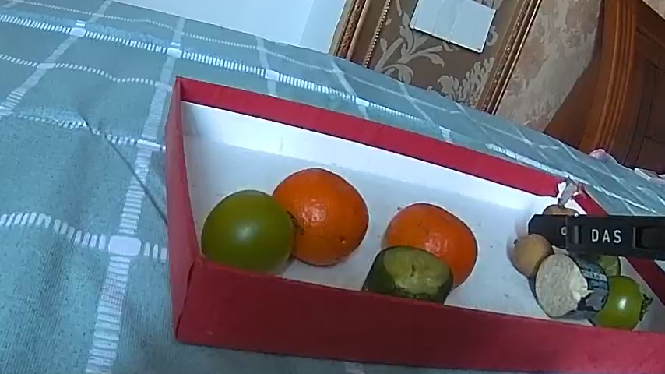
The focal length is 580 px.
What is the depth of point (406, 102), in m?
0.608
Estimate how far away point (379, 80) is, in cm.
64.7
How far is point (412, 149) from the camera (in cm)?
37.5
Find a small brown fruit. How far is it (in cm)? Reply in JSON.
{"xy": [532, 253], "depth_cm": 31.6}
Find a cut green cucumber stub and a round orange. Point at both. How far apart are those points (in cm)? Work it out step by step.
Cut green cucumber stub: at (409, 275), depth ≈ 21.6 cm
Round orange: at (321, 214), depth ≈ 23.7 cm
Offset across the image ≈ 4.0 cm
Depth offset = 23.7 - 21.6 = 2.1 cm
Distance = √(offset across the image² + depth offset²) = √(4.0² + 2.1²) = 4.5 cm
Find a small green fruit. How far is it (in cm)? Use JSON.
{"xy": [620, 302], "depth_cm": 28.4}
